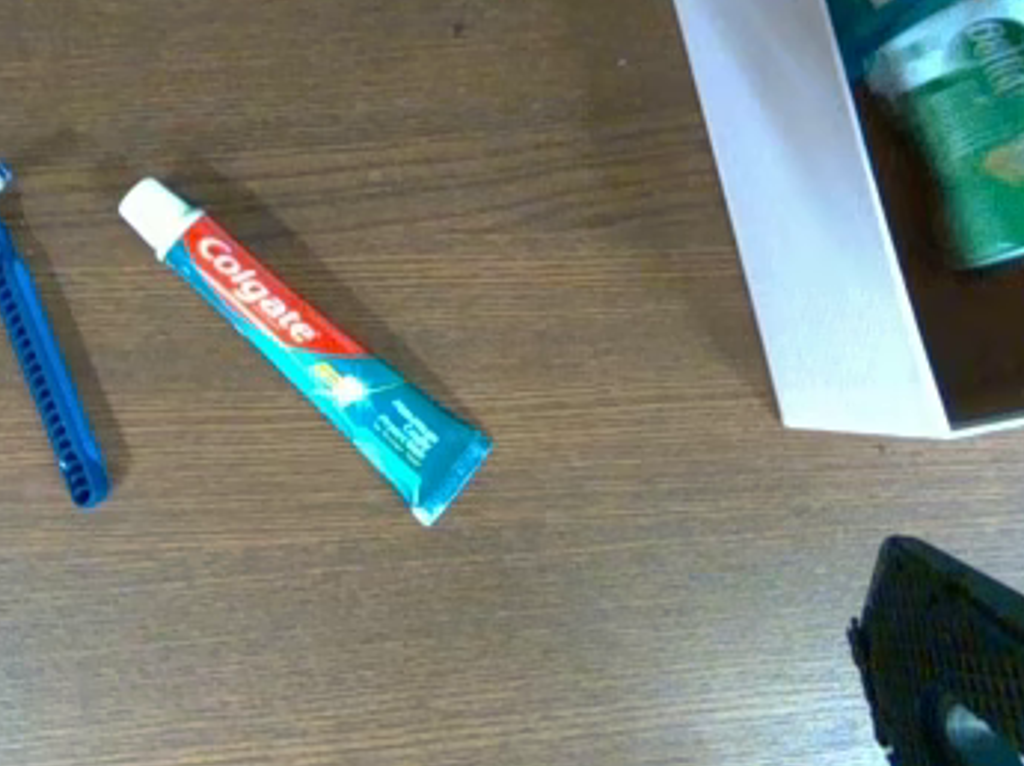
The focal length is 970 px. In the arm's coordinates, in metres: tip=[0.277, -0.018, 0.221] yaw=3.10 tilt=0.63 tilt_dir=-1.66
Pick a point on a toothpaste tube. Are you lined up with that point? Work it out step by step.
Toothpaste tube: at (425, 449)
Going straight down, the gripper lands at: (373, 473)
Error right in the picture ≈ 0.017 m
Error up in the picture ≈ 0.008 m
Picture right, in the arm's axes = (cos(yaw), sin(yaw)) = (cos(3.10), sin(3.10)) = (-0.999, 0.042)
Picture up, in the arm's axes = (-sin(yaw), cos(yaw)) = (-0.042, -0.999)
Move = error right * picture right + error up * picture up = 0.017 * (-0.999, 0.042) + 0.008 * (-0.042, -0.999) = (-0.017, -0.007) m
Target = tip + move = (0.277, -0.018) + (-0.017, -0.007) = (0.260, -0.025) m
Length of the move = sqrt((-0.017)^2 + (-0.007)^2) = 0.018 m
Lined up (within 0.02 m)? 0.018 < 0.02, so yes
